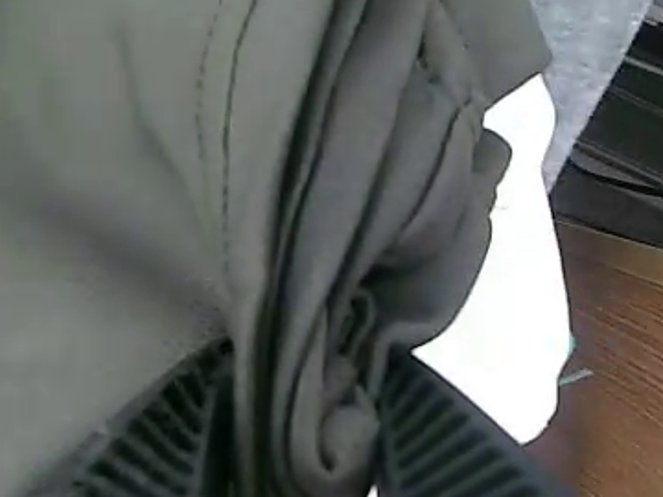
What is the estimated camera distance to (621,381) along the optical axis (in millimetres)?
380

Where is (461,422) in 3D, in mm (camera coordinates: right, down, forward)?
(17, 22, 106)

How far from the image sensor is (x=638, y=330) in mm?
382

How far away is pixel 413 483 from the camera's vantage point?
0.097 meters

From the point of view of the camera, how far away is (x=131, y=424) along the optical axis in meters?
0.106

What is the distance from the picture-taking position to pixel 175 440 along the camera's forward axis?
0.107 meters

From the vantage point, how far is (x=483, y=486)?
9.5cm

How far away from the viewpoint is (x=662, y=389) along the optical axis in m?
0.350

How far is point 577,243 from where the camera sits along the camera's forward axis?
18.54 inches

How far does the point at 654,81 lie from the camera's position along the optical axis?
99.9cm

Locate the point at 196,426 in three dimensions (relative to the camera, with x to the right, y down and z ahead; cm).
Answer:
(-1.8, 2.3, 11.1)
